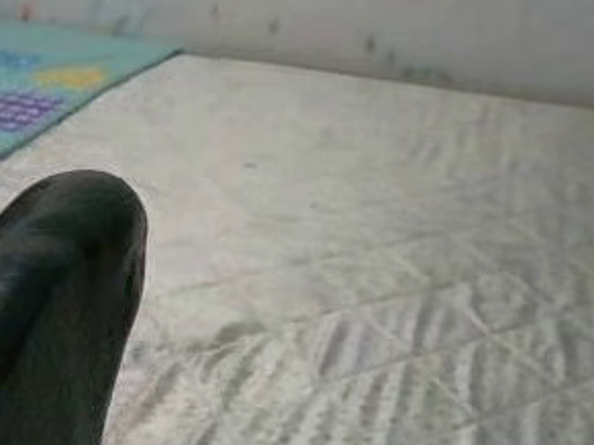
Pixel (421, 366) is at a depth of 75.4 cm.
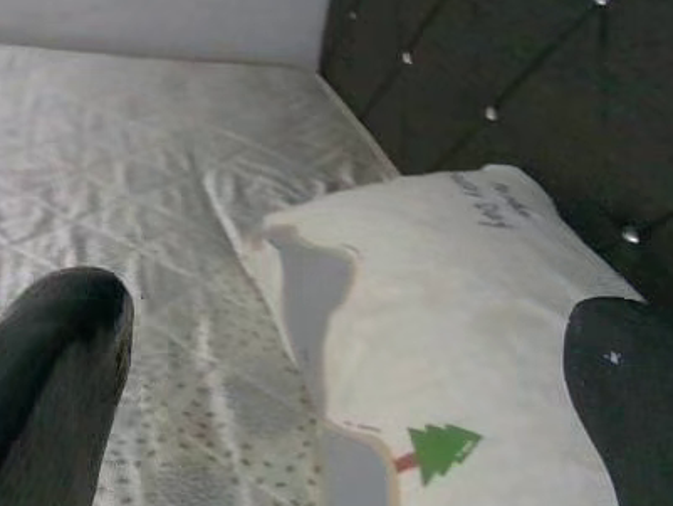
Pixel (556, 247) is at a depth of 60.8 cm.
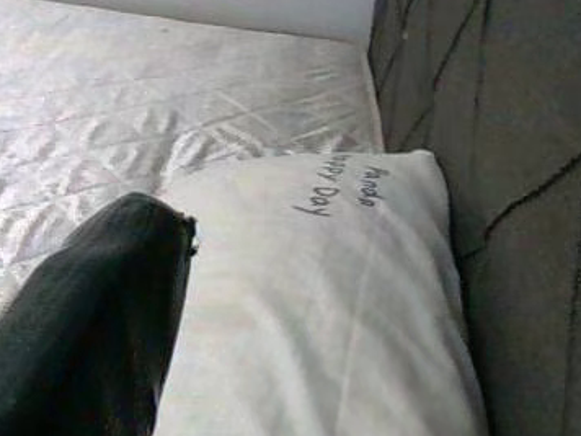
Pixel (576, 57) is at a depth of 38.6 cm.
